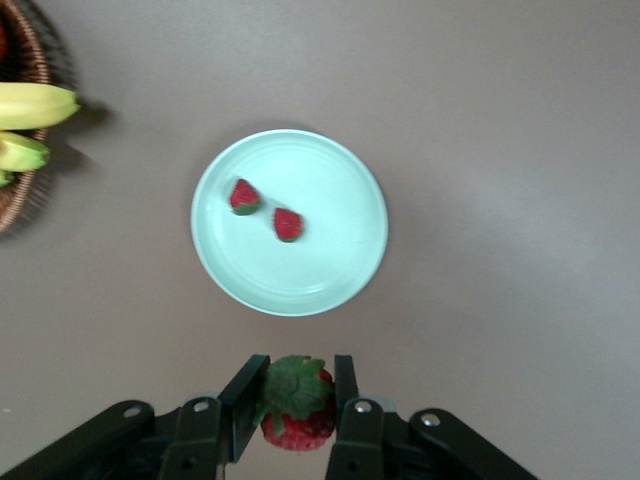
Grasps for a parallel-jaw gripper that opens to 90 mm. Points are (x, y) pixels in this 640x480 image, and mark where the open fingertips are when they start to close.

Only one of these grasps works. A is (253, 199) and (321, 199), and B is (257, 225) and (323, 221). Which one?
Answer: B

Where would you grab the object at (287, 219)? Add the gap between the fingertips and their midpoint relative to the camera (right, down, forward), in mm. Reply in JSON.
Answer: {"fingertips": [[264, 211], [313, 230]], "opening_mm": 56, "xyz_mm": [-37, -24, 412]}

